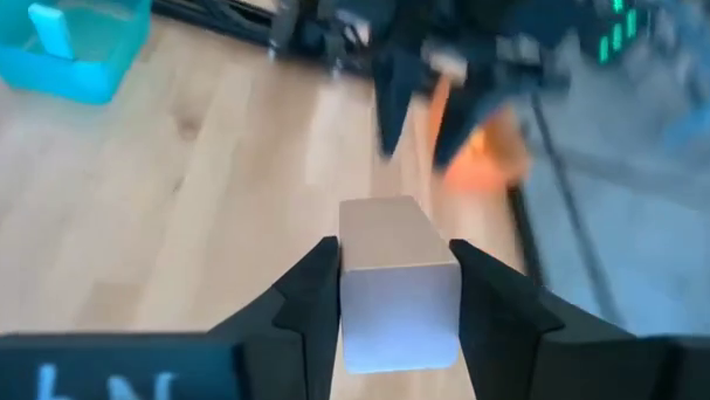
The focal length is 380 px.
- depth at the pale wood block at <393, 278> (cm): 9.2
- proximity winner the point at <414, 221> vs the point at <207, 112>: point at <414, 221>
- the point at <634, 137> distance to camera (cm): 264.9
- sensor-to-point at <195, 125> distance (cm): 48.9
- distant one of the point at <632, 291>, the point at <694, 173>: point at <694, 173>
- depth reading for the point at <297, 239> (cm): 45.9
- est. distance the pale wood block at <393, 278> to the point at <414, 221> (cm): 3.3
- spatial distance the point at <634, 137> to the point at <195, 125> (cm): 308.4
